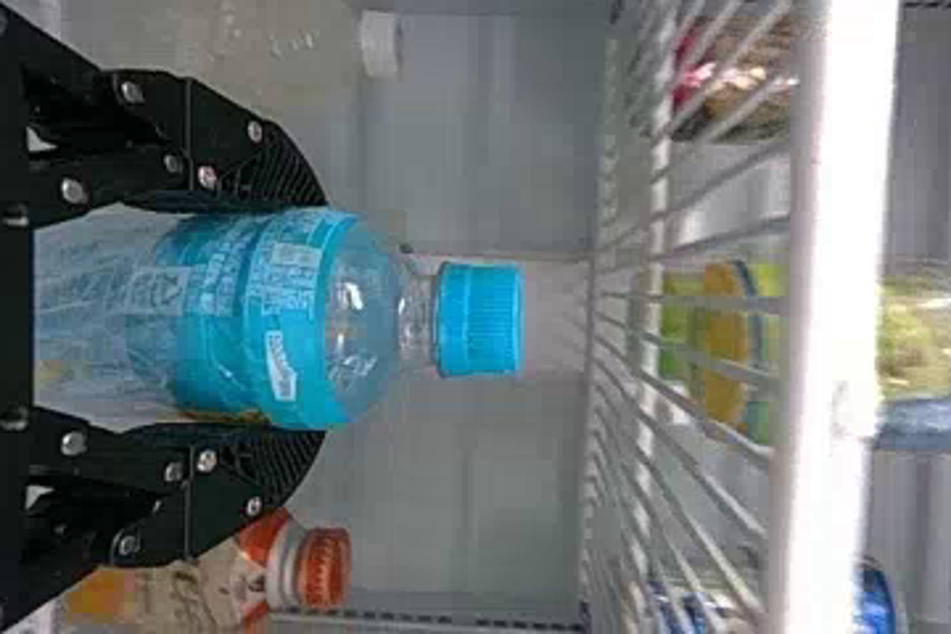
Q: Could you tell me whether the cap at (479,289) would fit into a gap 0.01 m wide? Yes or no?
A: No
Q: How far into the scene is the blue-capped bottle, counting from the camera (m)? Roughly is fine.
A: 0.14 m
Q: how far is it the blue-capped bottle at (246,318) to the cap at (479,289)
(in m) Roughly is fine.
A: 0.06 m
